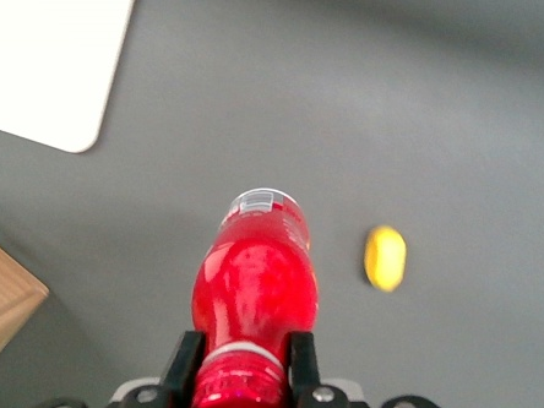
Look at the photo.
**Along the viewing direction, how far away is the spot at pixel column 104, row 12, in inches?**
Its depth is about 24.3 in.

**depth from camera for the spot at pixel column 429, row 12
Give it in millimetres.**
It's roughly 620 mm from the lens.

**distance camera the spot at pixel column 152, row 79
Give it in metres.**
It's about 0.632 m away.

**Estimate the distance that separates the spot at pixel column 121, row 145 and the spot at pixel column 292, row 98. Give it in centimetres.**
About 24.2 cm apart.

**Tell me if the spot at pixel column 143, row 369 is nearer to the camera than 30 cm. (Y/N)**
N

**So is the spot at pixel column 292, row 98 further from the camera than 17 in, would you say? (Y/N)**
Y

